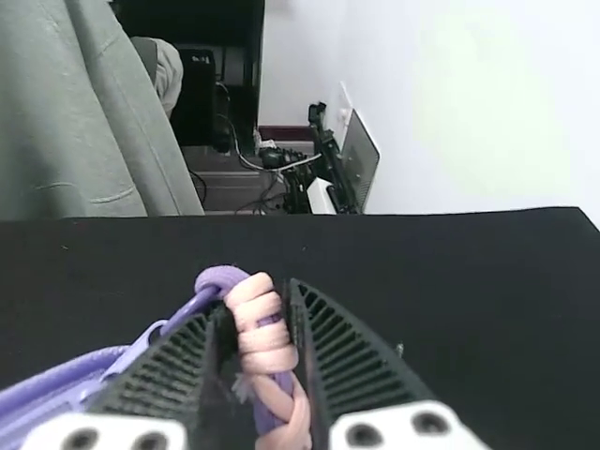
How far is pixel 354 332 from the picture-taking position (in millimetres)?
107

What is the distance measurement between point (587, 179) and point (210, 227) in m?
0.446

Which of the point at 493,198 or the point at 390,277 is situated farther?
the point at 493,198

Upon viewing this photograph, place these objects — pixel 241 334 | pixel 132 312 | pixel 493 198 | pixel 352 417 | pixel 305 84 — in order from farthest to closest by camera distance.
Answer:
1. pixel 305 84
2. pixel 493 198
3. pixel 132 312
4. pixel 241 334
5. pixel 352 417

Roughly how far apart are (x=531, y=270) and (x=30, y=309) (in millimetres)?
464

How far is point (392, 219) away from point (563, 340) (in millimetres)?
188

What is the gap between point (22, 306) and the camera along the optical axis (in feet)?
1.207

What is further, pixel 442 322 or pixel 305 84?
pixel 305 84

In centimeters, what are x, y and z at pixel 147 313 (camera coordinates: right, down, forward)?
(-12.6, 8.1, 36.7)

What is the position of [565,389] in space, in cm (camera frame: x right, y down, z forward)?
(21.7, 13.6, 34.1)

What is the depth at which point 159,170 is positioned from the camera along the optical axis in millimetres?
746

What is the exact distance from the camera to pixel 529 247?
1.453ft

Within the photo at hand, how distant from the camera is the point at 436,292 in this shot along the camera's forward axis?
1.313ft

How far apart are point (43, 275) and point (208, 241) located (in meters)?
0.150

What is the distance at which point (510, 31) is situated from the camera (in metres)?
0.600

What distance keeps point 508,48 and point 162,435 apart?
684 millimetres

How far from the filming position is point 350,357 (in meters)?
0.099

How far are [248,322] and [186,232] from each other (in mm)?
317

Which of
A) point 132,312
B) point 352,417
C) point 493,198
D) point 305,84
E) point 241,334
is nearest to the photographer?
point 352,417

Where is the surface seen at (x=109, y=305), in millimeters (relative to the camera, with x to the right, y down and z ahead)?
(-161, 75, 372)

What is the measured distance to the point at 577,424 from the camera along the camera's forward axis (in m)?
0.322

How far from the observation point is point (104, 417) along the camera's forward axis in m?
0.078
